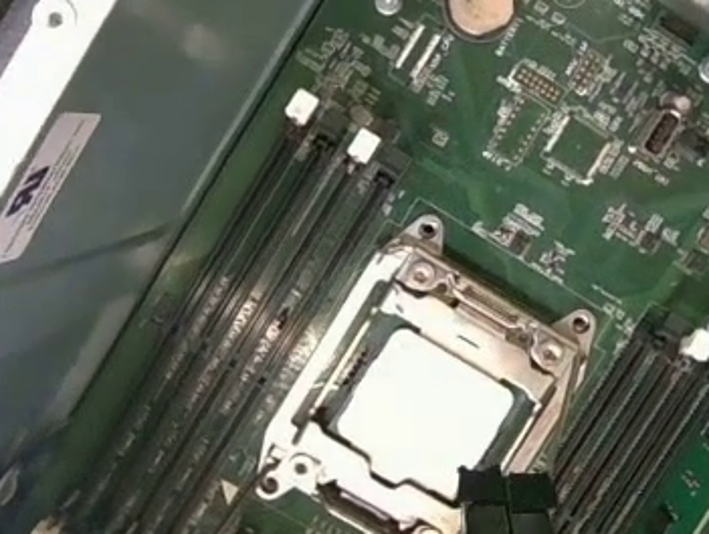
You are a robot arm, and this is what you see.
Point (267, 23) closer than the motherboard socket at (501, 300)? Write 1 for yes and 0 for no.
1
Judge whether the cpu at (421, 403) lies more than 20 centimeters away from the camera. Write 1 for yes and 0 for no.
1
